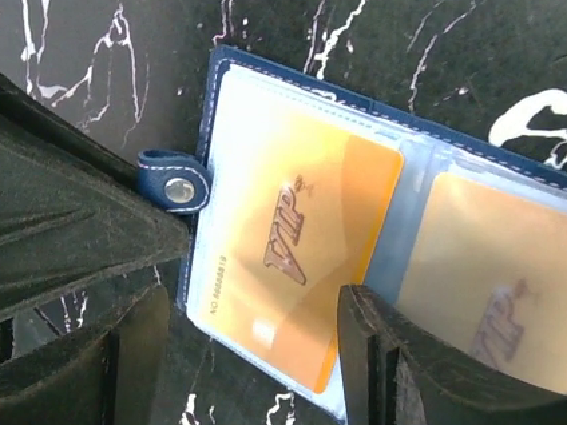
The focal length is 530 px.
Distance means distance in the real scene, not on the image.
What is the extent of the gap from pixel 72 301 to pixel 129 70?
0.13m

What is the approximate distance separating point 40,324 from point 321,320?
211mm

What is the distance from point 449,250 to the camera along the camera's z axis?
0.13 m

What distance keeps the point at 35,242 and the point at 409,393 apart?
12.4cm

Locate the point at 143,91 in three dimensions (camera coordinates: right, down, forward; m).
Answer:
(-0.052, -0.045, 0.196)

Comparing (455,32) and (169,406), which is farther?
(169,406)

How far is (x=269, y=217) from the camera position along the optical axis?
0.16m

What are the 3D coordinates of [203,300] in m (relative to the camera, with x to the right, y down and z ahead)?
(-0.028, 0.031, 0.187)

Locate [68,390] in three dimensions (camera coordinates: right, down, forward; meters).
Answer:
(-0.031, 0.026, 0.074)

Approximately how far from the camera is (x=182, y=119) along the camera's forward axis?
0.19 m

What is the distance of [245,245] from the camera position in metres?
0.17

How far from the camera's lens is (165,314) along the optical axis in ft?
0.47

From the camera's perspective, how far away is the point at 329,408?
0.17 metres

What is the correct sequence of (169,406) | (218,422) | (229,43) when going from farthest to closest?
(169,406), (218,422), (229,43)

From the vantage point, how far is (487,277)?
12.7cm

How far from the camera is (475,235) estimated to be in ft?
0.42

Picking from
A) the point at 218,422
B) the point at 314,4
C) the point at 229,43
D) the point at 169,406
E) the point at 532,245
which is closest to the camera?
the point at 532,245

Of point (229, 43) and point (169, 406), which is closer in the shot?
point (229, 43)

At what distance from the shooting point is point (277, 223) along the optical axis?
161 millimetres

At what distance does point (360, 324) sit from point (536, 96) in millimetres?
65

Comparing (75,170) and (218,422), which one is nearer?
(75,170)

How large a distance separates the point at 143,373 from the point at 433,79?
3.90 inches
